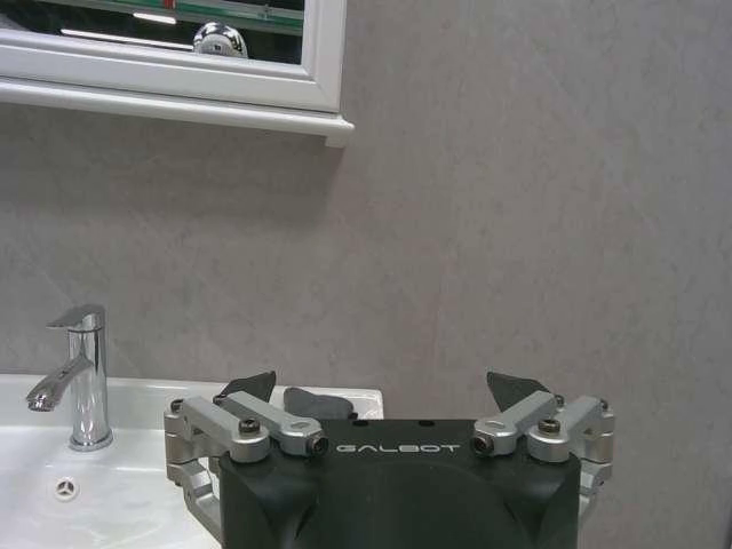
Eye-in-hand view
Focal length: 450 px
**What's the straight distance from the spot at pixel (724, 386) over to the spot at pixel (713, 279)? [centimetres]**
20.0 centimetres

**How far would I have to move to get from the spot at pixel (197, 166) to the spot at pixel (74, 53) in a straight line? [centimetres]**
18.4 centimetres

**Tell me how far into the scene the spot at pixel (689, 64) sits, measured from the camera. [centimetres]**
68.9 centimetres

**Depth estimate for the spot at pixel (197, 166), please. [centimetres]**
62.7 centimetres

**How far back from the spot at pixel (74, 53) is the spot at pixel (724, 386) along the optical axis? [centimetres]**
28.9 centimetres

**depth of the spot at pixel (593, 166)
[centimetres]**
70.5 centimetres

